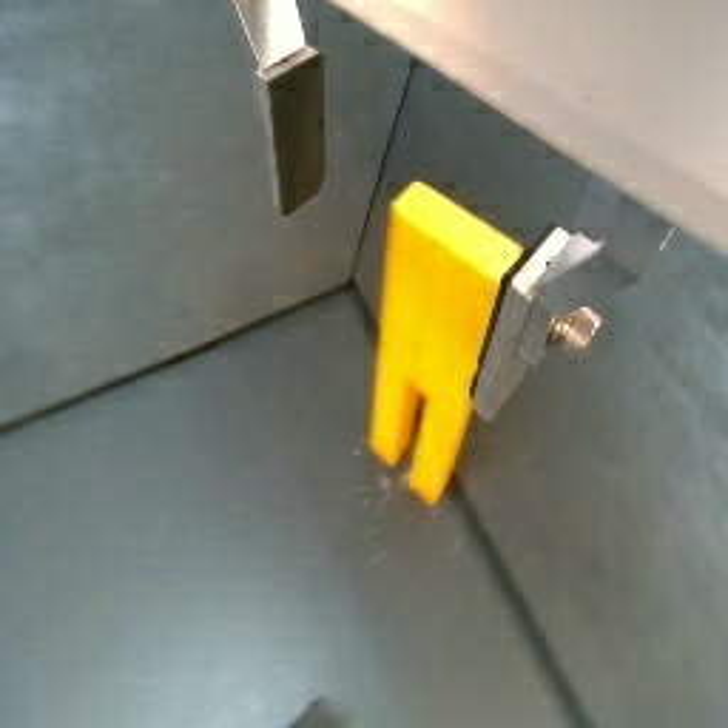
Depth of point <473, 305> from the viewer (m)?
0.185 meters
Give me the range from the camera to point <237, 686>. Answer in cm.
23.5 centimeters
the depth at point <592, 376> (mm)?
248 millimeters
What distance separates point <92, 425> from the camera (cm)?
30.5 centimeters
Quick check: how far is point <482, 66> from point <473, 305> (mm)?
116 millimeters
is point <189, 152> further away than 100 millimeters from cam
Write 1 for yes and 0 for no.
1
